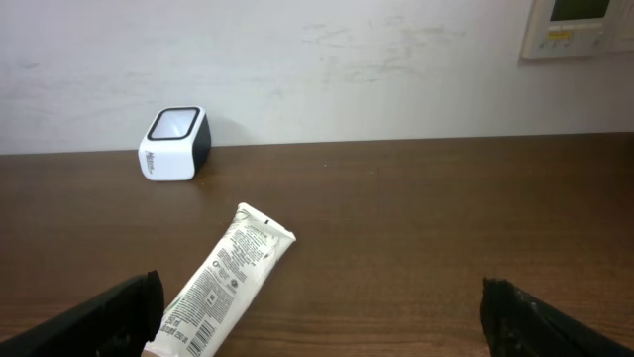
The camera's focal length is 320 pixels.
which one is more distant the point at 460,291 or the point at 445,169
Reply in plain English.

It's the point at 445,169.

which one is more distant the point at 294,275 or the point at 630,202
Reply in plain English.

It's the point at 630,202.

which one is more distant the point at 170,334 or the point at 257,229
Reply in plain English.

It's the point at 257,229.

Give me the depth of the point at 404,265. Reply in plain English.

Estimated at 336 millimetres.

